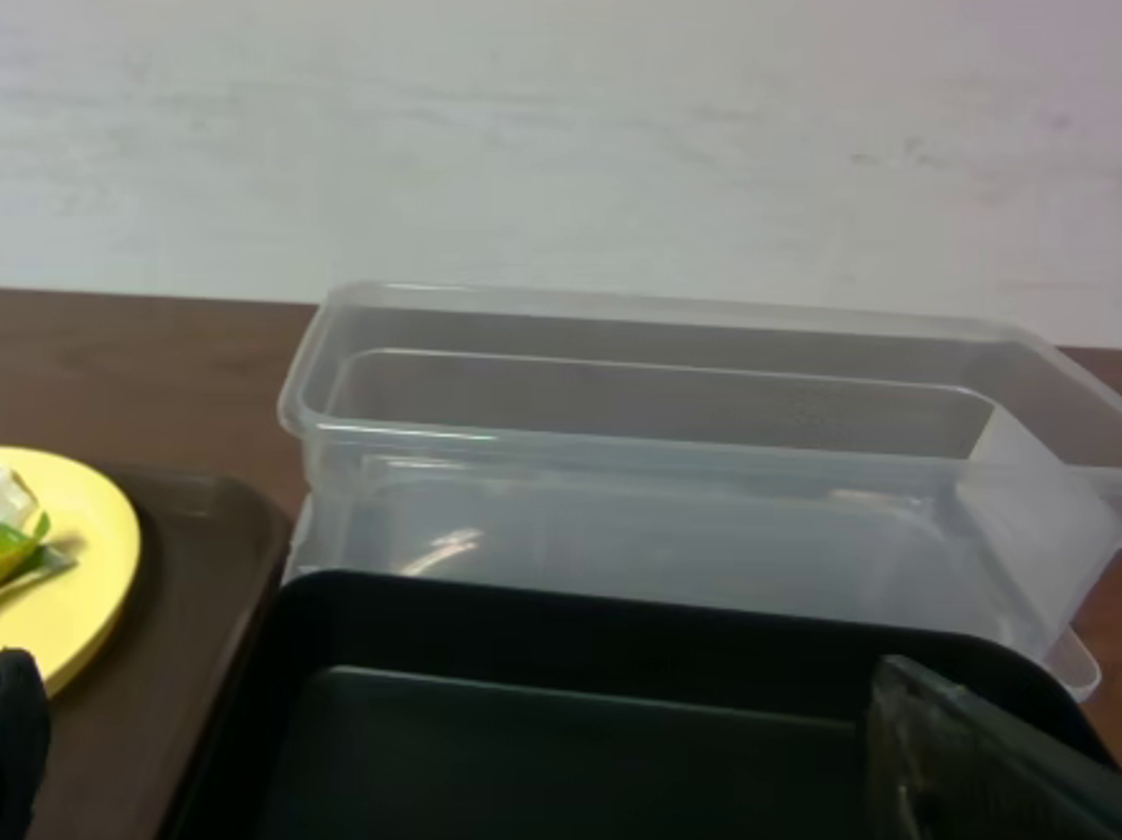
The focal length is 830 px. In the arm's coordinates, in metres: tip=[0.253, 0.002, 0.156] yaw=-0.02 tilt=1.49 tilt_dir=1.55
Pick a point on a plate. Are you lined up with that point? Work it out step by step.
Plate: pixel (90, 521)
Where the gripper would land if lowered straight down: below the image
Gap right in the image ≈ -0.154 m
Gap up in the image ≈ 0.228 m
Image right, in the arm's axes = (cos(yaw), sin(yaw)) = (cos(-0.02), sin(-0.02)) = (1.000, -0.020)
Image up, in the arm's axes = (-sin(yaw), cos(yaw)) = (0.020, 1.000)
Move = gap right · image right + gap up · image up = -0.154 · (1.000, -0.020) + 0.228 · (0.020, 1.000) = (-0.149, 0.231) m
New position = tip + move = (0.253, 0.002) + (-0.149, 0.231) = (0.104, 0.233) m
Distance to move = √((-0.149)² + 0.231²) = 0.275 m
Lined up (within 0.02 m)? 0.275 ≥ 0.02, so no
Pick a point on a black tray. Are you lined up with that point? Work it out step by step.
Black tray: pixel (656, 732)
Where the gripper would land if lowered straight down: below the image
Gap right in the image ≈ 0.078 m
Gap up in the image ≈ 0.140 m
Image right, in the arm's axes = (cos(yaw), sin(yaw)) = (cos(-0.02), sin(-0.02)) = (1.000, -0.020)
Image up, in the arm's axes = (-sin(yaw), cos(yaw)) = (0.020, 1.000)
Move = gap right · image right + gap up · image up = 0.078 · (1.000, -0.020) + 0.140 · (0.020, 1.000) = (0.081, 0.138) m
New position = tip + move = (0.253, 0.002) + (0.081, 0.138) = (0.334, 0.140) m
Distance to move = √(0.081² + 0.138²) = 0.160 m
Lined up (within 0.02 m)? 0.160 ≥ 0.02, so no
